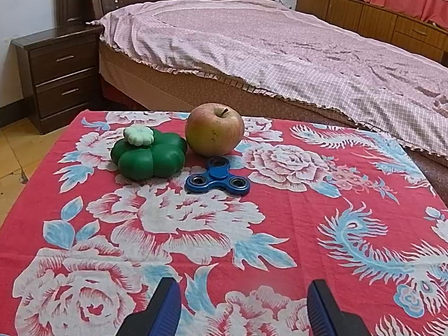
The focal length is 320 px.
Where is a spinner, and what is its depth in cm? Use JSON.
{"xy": [218, 182], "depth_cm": 35.7}
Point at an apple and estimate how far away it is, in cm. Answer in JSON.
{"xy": [213, 128], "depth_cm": 36.7}
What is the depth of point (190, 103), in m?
1.15
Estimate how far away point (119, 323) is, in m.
0.22
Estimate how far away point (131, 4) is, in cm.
156.9
